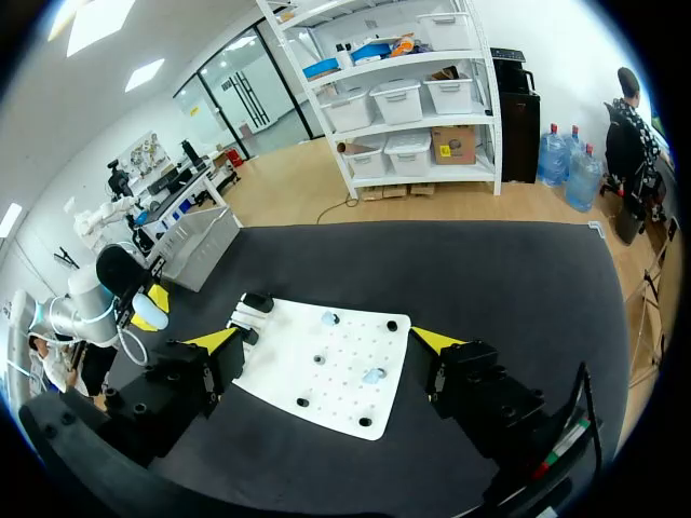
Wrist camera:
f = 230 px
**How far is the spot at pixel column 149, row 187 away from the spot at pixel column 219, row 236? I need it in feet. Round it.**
6 feet.

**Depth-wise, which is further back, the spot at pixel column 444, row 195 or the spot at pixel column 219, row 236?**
The spot at pixel column 444, row 195.

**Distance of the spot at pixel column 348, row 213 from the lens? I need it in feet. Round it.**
6 feet.

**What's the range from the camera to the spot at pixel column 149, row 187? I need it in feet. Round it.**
5 feet.

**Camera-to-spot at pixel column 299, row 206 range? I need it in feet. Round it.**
7 feet.

